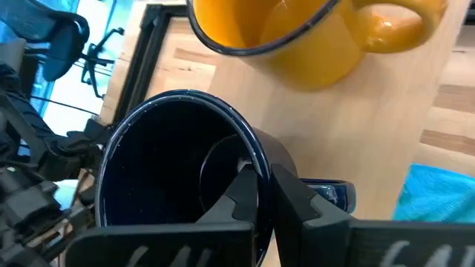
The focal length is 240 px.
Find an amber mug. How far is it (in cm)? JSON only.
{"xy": [302, 39], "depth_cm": 12.2}
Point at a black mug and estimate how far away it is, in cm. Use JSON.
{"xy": [160, 185], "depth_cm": 14.8}
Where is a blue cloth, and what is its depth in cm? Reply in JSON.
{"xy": [438, 193], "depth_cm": 25.1}
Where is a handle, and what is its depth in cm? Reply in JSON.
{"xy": [396, 34], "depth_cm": 14.8}
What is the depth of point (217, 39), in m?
0.151
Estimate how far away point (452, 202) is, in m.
0.238
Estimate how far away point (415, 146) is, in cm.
16.3
